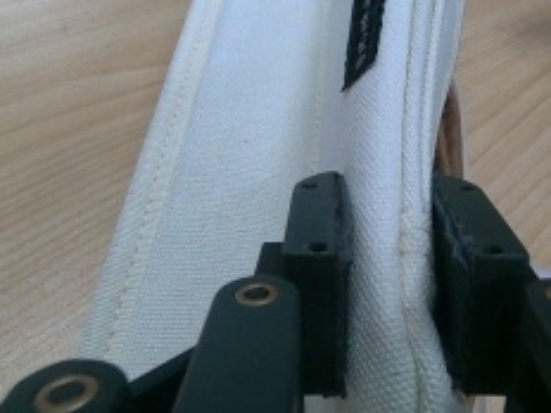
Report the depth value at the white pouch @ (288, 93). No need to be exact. ~20 centimeters
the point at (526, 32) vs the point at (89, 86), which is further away the point at (526, 32)
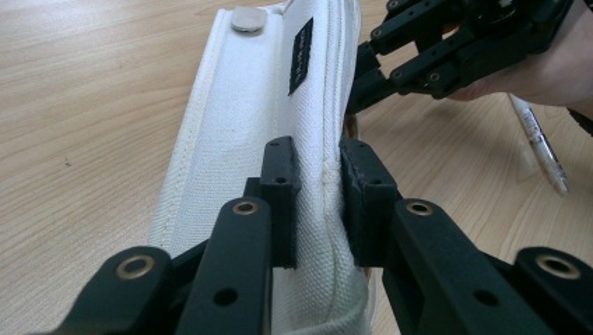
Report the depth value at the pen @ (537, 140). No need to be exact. ~29 centimeters
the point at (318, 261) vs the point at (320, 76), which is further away the point at (320, 76)
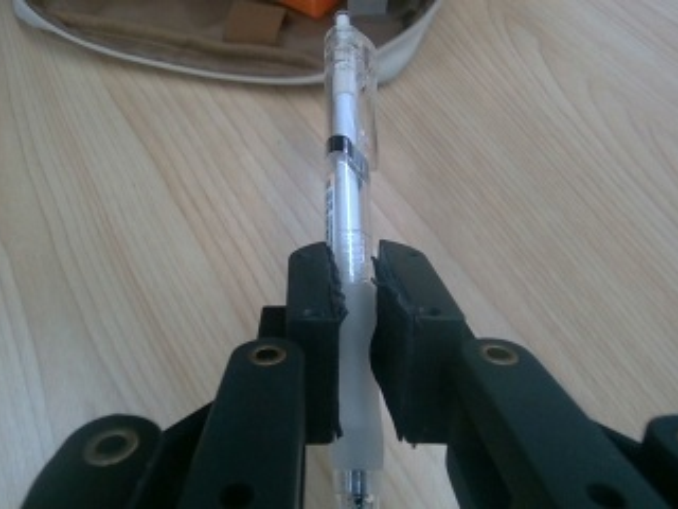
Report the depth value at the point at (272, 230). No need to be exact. ~17 centimeters
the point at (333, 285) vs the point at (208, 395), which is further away the point at (208, 395)
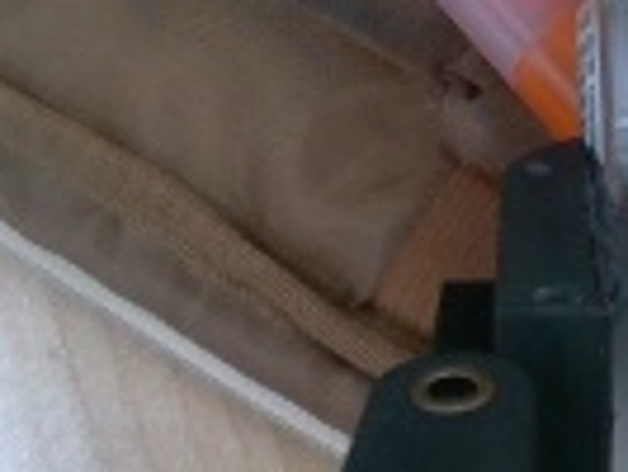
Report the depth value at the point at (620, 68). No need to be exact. ~9 centimeters
